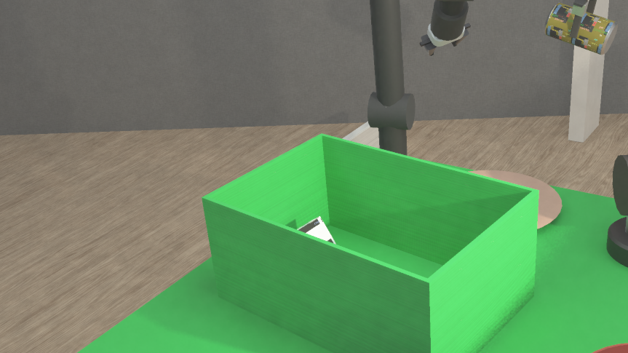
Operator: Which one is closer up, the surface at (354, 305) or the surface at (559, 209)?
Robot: The surface at (354, 305)
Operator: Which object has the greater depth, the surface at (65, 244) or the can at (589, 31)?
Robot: The surface at (65, 244)
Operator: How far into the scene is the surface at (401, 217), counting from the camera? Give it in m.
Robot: About 1.21 meters
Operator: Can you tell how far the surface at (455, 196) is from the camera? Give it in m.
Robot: About 1.12 meters
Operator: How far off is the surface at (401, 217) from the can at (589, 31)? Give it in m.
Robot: About 0.57 meters
